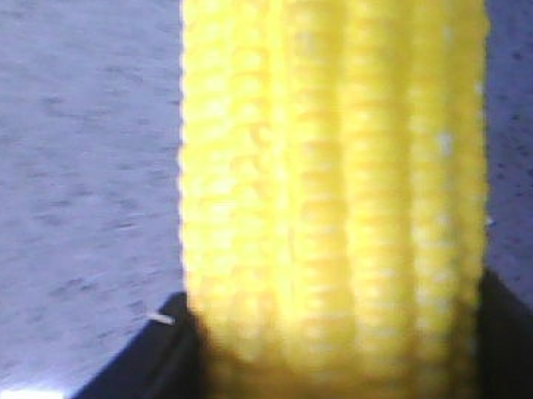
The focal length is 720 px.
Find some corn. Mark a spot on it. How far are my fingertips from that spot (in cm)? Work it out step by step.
Where the fingertips would meet: pixel (345, 343), depth: about 11.7 cm
Corn: pixel (333, 184), depth: about 9.8 cm
Forward = object depth - fingertip depth = 9.8 - 11.7 = -1.9 cm
Right of the fingertips: about -0.2 cm
Down from the fingertips: about -2.7 cm
Straight-line distance = sqrt(forward^2 + right^2 + down^2) = sqrt((-1.9)^2 + (-0.2)^2 + (-2.7)^2) = 3.3 cm
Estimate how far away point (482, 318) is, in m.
0.10
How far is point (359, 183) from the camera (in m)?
0.10
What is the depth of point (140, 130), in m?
0.25
